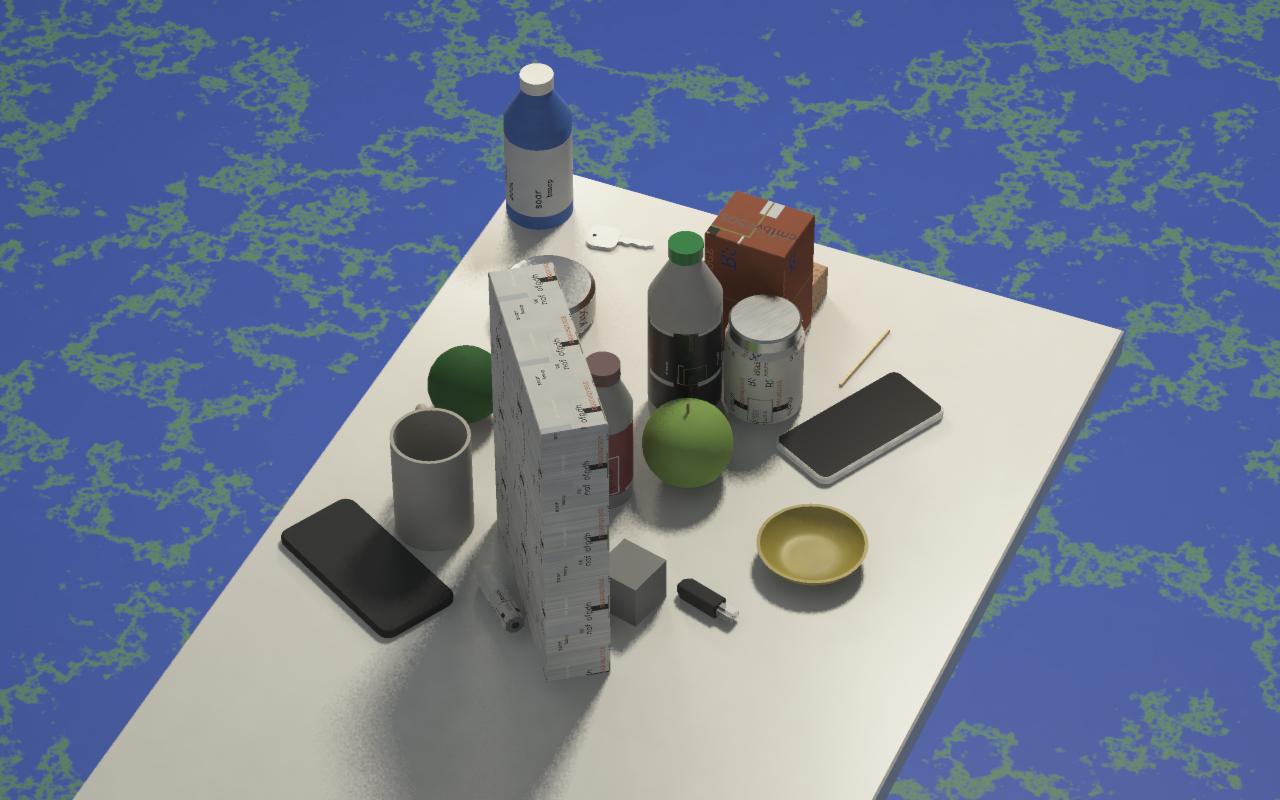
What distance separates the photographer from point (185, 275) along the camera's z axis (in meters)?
4.709

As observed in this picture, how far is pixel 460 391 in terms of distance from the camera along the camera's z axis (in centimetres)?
347.2

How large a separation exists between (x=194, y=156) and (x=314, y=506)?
1.493 metres

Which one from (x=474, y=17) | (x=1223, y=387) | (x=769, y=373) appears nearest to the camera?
(x=769, y=373)

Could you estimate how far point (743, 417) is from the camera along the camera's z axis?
3509 millimetres

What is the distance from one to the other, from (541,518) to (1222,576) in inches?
53.93

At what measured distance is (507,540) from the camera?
11.121ft

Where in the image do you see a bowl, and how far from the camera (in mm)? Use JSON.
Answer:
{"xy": [812, 544], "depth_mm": 3404}

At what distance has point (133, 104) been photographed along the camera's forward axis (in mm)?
4938

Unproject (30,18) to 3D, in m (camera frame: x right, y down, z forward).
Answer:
(-0.753, -0.471, 5.062)

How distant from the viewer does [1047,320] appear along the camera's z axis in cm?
361.3

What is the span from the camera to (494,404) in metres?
3.333

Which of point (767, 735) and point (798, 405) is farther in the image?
point (798, 405)

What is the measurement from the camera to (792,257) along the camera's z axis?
11.477 feet

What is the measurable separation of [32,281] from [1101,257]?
1230mm

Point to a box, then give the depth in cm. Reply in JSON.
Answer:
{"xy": [551, 471], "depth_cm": 313.6}

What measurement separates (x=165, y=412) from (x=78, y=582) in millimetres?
273

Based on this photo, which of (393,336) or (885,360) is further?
(393,336)

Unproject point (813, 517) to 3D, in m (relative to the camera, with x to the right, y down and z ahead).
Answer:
(0.145, 0.098, 3.416)
